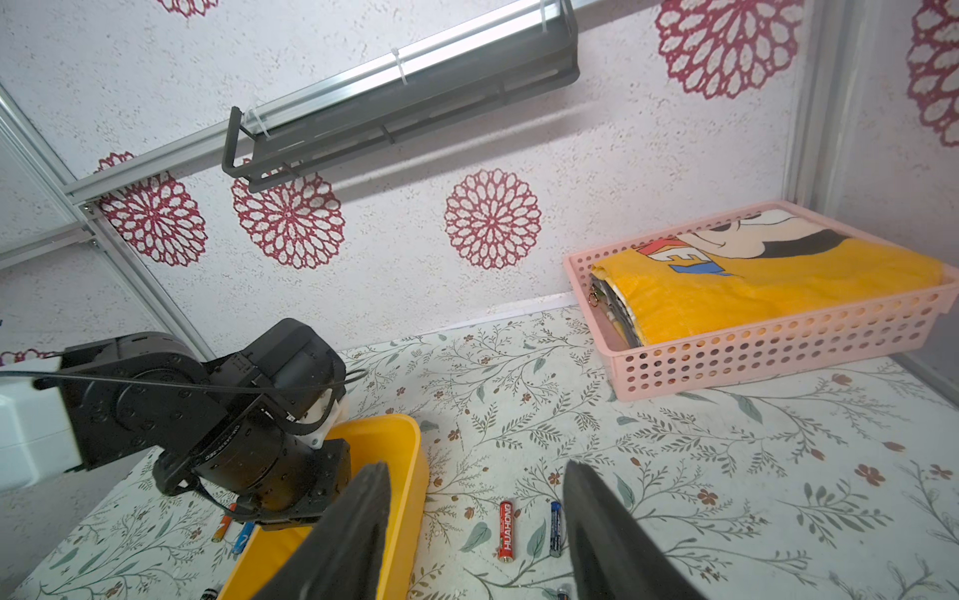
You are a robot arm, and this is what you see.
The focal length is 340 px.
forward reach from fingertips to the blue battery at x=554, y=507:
14.6 centimeters
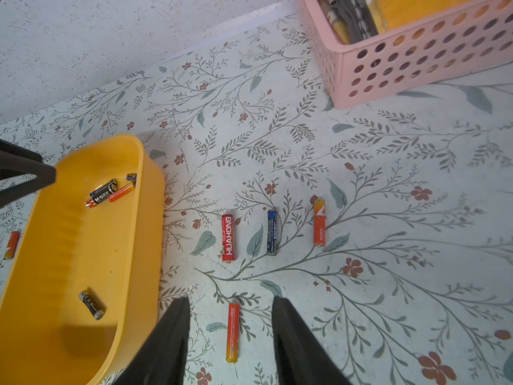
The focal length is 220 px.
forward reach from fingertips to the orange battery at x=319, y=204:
12.5 centimeters
